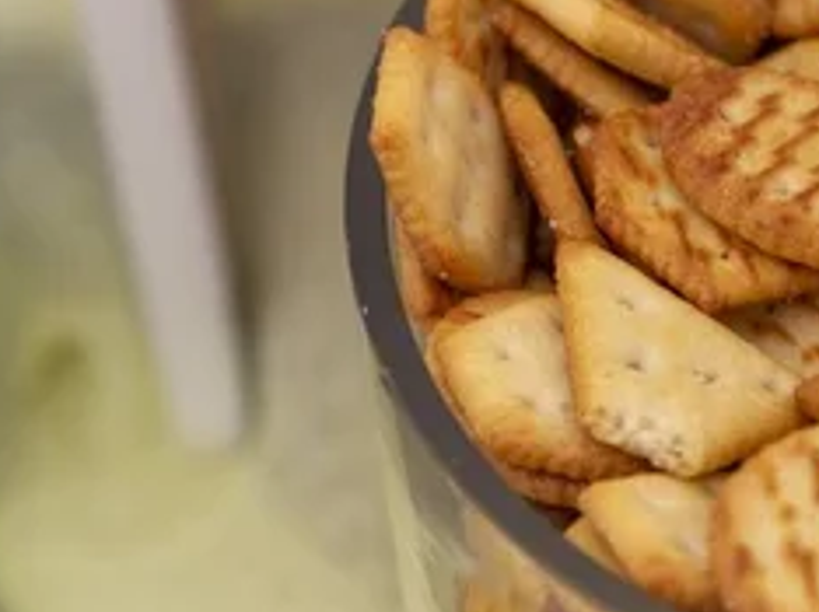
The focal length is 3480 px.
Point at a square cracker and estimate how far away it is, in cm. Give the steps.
Position in the image: (446, 166)
Edge pixels: (397, 29), (491, 288)
Size in pixels = sqrt((491 - 397)**2 + (288 - 29)**2) = 276 px
Physical size ~ 4.1 cm
Depth = focal length * physical size / size in pixels = 3480 * 4.1 / 276 = 51.7 cm
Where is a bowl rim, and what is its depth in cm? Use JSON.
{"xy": [502, 494], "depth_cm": 48.4}
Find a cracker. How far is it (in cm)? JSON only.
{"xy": [806, 173], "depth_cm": 50.4}
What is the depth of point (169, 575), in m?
0.775
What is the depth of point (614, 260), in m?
0.506
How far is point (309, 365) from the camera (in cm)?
82.3
